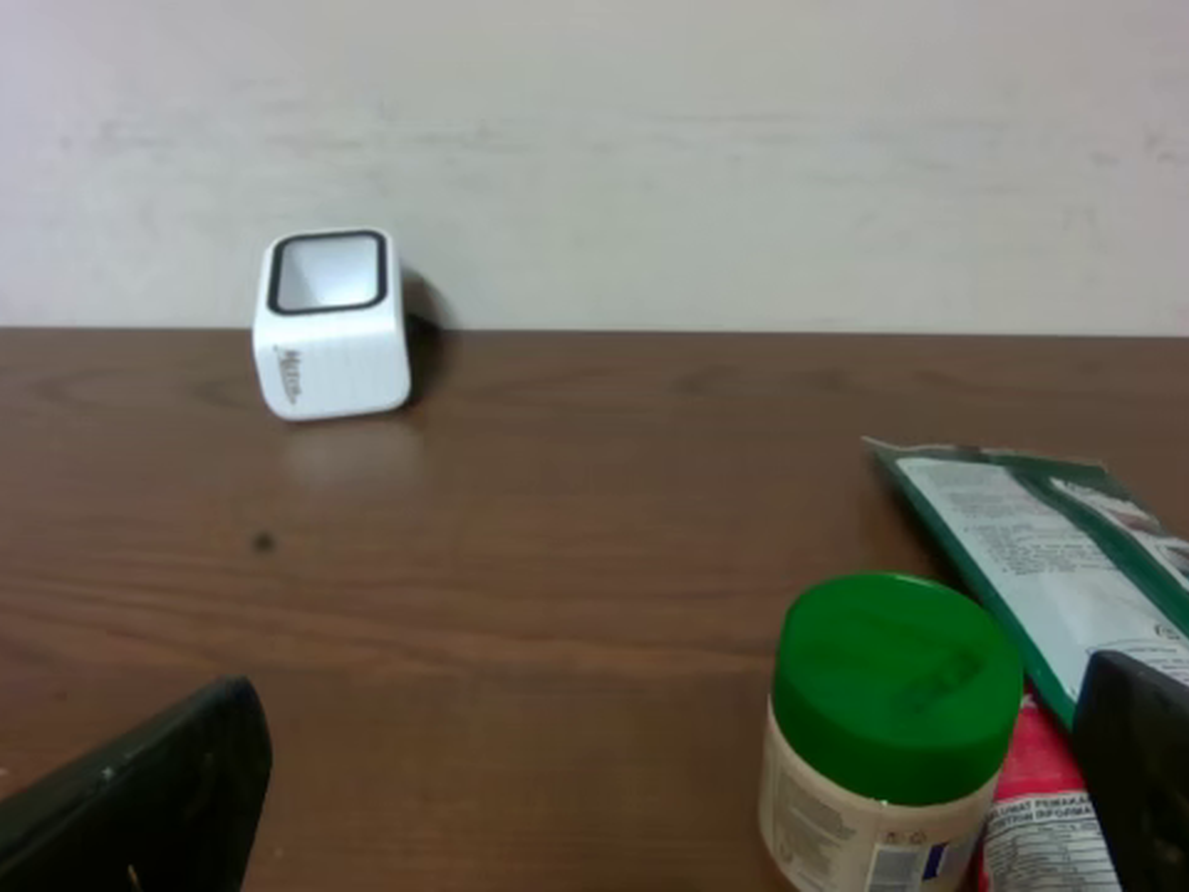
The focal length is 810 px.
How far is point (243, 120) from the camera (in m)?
0.548
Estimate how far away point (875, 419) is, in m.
0.496
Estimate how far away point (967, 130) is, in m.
0.526
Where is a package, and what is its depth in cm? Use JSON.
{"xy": [1093, 583], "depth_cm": 29.6}
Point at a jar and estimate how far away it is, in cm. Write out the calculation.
Pixel: (895, 682)
Endpoints: (770, 724), (1006, 750)
Size in the image = √((1006 - 770)² + (750 - 724)²) = 237 px
Actual size ≈ 6.0 cm
Depth = focal length · actual size / size in the image = 810 · 6.0 / 237 = 20.5 cm
